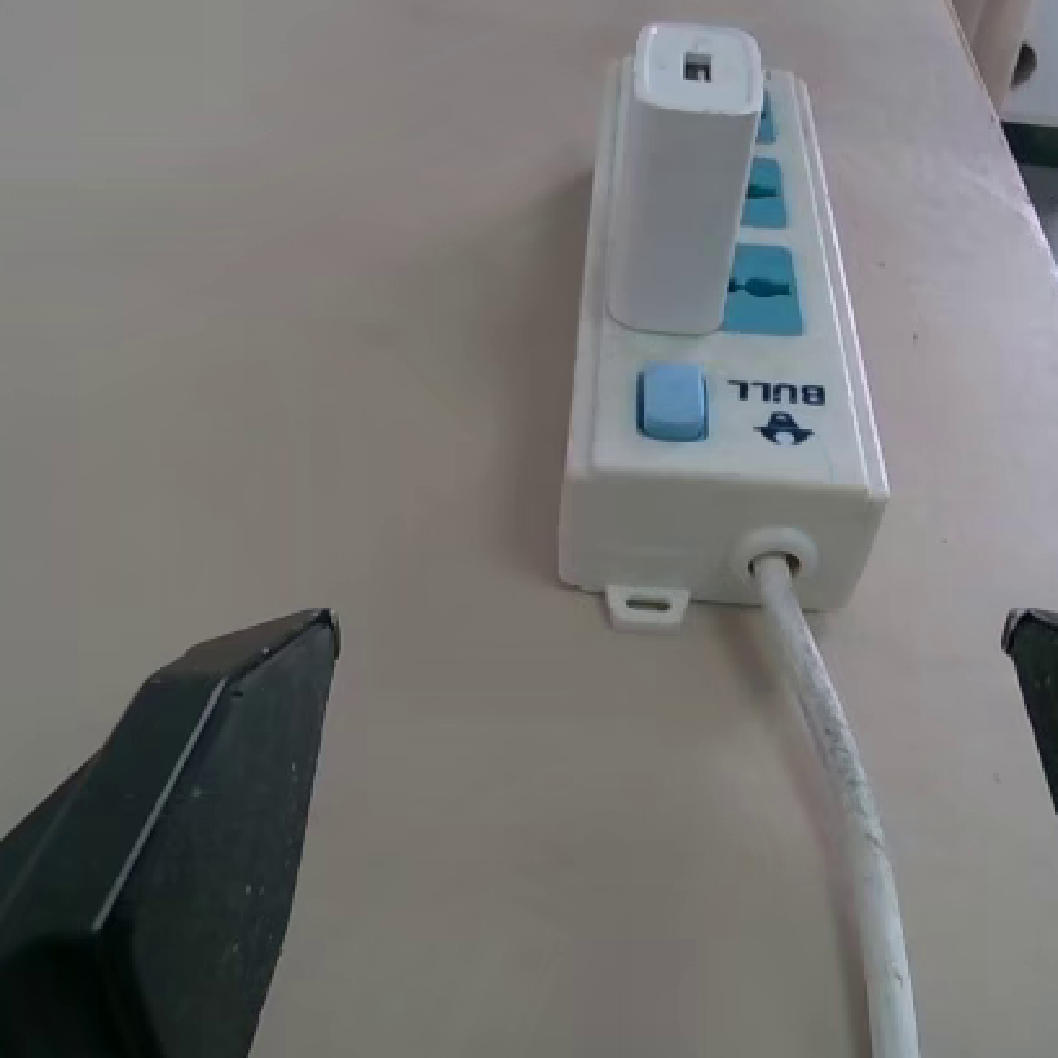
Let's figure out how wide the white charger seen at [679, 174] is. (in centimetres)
2.3 cm
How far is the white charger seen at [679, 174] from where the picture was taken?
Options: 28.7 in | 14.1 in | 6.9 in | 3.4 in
6.9 in
